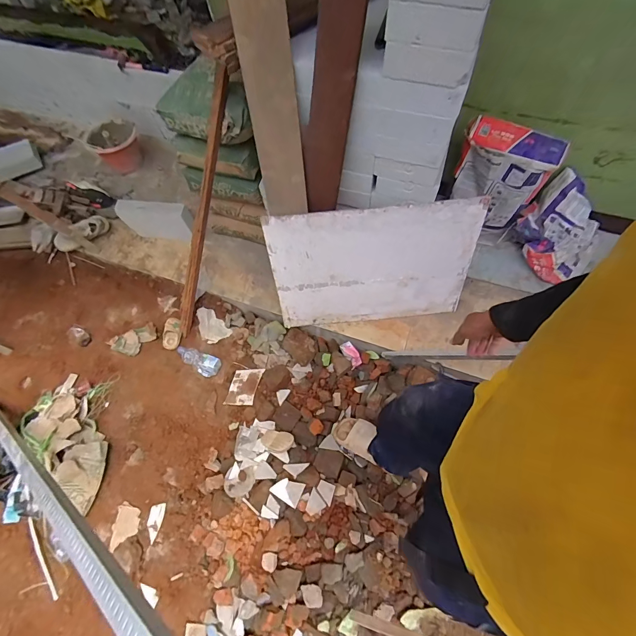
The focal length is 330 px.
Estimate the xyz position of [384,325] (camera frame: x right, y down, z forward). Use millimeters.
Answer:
(305, 33, 1526)

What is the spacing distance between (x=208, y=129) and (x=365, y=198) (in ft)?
1.966

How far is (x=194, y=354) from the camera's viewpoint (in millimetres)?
1527

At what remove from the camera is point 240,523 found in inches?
48.71

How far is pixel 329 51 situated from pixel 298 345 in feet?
3.523

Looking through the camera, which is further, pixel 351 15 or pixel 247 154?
pixel 247 154

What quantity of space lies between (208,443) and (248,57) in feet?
4.363

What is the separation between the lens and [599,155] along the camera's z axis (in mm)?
1457

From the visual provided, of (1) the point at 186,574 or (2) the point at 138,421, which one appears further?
(2) the point at 138,421

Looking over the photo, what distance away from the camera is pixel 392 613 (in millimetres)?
1098

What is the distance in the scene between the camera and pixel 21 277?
1821 millimetres

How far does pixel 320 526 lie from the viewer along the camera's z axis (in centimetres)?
123.6

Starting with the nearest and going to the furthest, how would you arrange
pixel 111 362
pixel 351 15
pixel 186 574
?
pixel 351 15 < pixel 186 574 < pixel 111 362

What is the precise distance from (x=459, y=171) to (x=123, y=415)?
1.871 metres

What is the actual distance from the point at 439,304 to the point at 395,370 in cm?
36.1

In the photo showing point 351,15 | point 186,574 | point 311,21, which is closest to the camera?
point 351,15

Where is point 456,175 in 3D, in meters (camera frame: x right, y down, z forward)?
(0.658, -0.674, 1.580)

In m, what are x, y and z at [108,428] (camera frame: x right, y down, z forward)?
(-0.895, 0.473, 1.421)

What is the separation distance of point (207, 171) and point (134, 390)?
100.2cm

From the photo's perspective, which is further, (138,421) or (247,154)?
(138,421)

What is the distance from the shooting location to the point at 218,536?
122.7 centimetres

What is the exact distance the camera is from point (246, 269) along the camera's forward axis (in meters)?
1.732

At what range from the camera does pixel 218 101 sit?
3.485ft
